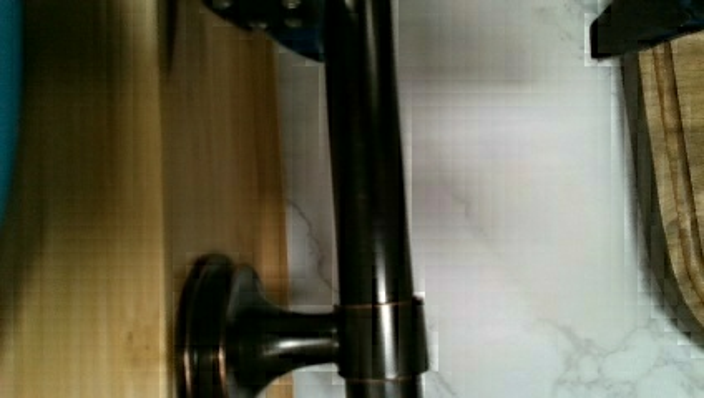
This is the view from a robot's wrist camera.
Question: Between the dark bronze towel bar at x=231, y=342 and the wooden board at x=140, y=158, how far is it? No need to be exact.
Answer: 5 centimeters

